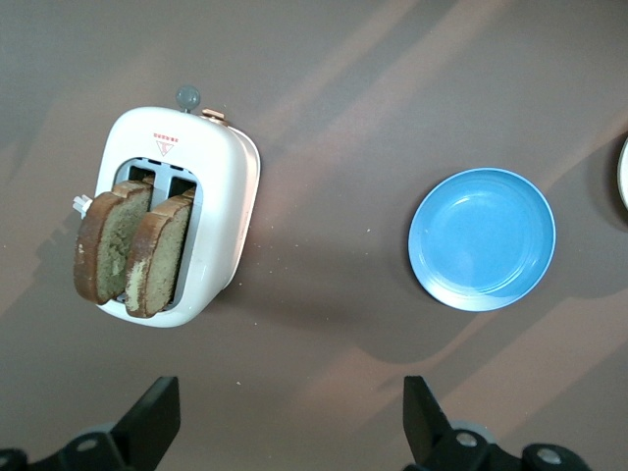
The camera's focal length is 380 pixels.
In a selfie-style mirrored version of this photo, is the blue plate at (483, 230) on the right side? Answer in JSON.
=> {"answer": "no"}
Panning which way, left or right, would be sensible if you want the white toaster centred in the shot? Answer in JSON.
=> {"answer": "left"}
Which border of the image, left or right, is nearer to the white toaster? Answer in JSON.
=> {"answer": "left"}
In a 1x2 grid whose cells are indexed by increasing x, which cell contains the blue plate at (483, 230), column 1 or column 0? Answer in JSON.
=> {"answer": "column 1"}
